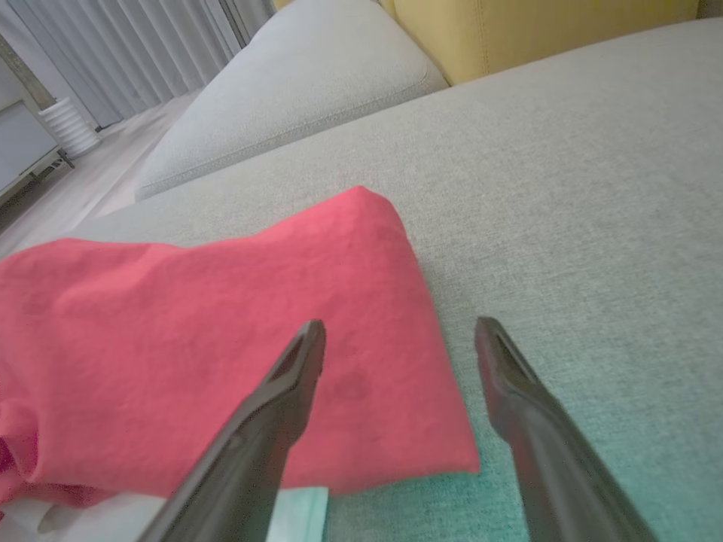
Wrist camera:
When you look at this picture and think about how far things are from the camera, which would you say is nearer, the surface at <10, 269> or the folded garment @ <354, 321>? The folded garment @ <354, 321>.
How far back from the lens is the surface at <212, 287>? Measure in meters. Roughly 0.141 meters.
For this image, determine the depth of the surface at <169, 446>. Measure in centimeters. Roughly 12.6 centimeters.
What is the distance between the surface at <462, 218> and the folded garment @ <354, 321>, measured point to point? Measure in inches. Roughly 4.0 inches.
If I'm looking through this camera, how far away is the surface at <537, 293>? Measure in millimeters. Roughly 151 millimeters.
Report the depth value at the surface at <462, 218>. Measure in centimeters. Roughly 19.8 centimeters.
